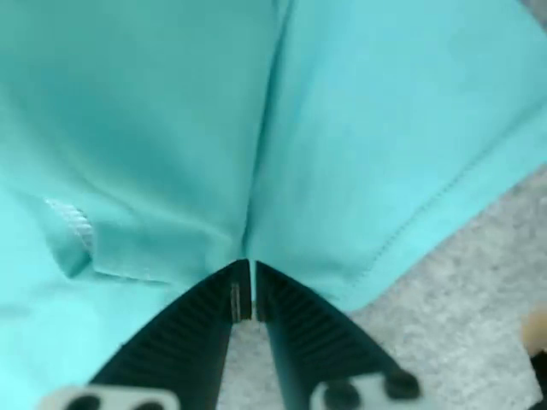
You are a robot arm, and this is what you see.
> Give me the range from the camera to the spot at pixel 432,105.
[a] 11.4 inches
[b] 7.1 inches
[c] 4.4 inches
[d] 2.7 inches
c
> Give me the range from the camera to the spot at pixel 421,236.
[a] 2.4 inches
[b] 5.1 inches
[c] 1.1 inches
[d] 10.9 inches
b
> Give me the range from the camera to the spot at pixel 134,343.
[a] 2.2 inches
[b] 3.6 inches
b
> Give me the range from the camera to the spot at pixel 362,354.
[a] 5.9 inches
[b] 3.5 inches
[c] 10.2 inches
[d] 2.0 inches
b
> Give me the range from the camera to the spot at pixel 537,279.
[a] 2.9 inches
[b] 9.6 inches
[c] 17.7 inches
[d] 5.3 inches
d
